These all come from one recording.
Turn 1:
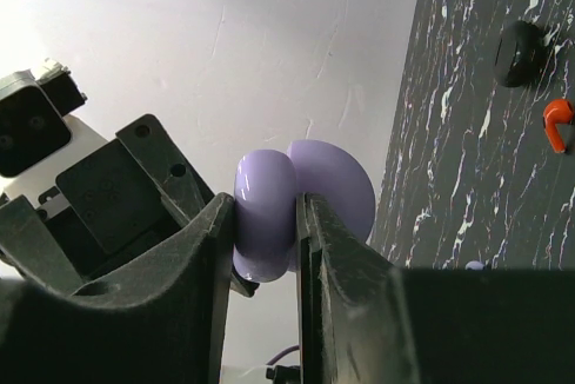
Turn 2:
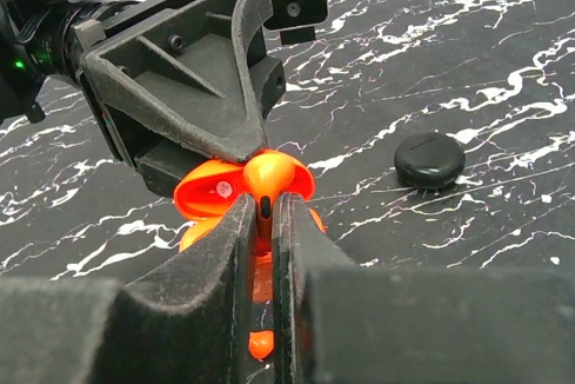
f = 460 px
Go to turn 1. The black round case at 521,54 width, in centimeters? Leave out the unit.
3.5
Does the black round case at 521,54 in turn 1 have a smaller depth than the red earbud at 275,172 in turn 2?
No.
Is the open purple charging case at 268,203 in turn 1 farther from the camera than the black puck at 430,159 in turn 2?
No.
